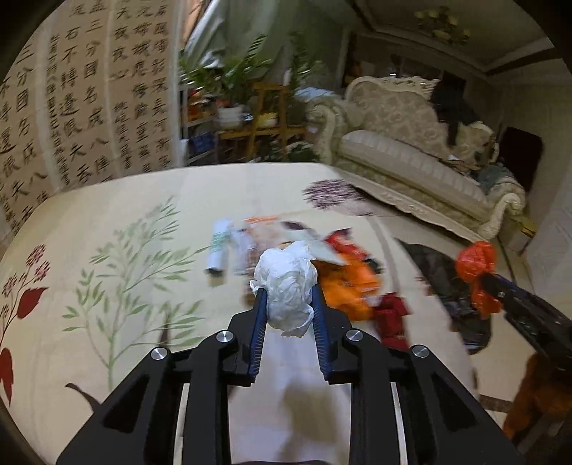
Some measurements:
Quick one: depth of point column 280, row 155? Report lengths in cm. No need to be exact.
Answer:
approx. 137 cm
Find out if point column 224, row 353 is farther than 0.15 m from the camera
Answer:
no
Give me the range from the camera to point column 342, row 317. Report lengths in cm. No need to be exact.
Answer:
approx. 9 cm
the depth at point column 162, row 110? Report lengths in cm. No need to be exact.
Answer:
approx. 74 cm
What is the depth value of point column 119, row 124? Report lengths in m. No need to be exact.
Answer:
approx. 0.60 m
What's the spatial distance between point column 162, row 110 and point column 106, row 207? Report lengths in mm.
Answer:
approx. 745 mm
